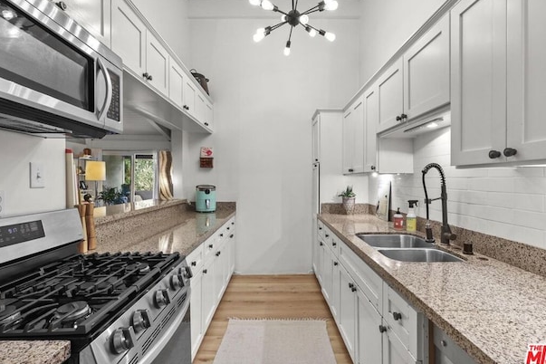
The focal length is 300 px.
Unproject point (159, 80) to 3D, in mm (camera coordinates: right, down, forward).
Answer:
(-845, -762, 2284)

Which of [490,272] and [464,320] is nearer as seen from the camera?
[464,320]

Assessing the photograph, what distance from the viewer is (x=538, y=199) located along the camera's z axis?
4.38 feet

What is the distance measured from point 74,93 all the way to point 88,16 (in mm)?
550

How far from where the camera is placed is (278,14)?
13.5ft

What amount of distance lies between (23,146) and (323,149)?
2.88 metres

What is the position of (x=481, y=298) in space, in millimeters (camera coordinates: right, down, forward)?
(718, 401, 1030)

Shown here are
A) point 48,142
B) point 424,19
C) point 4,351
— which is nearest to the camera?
point 4,351

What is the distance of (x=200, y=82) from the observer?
3.69 metres

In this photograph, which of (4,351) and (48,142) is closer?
(4,351)

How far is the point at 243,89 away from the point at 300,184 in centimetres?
152

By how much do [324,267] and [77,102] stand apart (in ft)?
8.73

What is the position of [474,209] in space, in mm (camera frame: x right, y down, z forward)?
(1189, 163, 1761)

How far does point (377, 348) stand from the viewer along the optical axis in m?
1.53

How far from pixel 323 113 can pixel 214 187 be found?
65.7 inches

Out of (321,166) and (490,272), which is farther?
(321,166)

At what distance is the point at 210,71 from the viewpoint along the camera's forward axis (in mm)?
4172

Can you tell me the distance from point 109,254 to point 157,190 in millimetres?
2221

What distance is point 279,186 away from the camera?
4.16 metres

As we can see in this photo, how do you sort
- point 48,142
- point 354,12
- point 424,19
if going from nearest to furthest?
point 48,142
point 424,19
point 354,12

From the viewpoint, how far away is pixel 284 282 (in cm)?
384

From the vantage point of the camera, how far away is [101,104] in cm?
127

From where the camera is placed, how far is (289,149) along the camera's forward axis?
416cm
